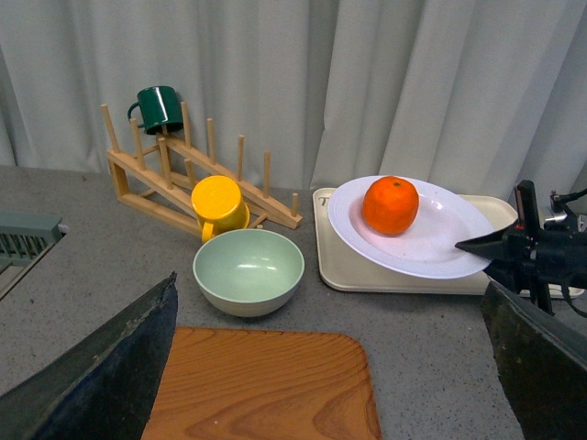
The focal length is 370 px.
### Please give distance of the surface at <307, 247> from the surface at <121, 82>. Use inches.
17.9 in

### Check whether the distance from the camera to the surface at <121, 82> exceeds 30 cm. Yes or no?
yes

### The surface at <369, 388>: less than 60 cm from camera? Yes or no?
yes

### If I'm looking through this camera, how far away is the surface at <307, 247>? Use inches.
23.2 in

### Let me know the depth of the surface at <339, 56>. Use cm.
59.0 cm

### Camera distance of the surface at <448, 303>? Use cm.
50.3 cm

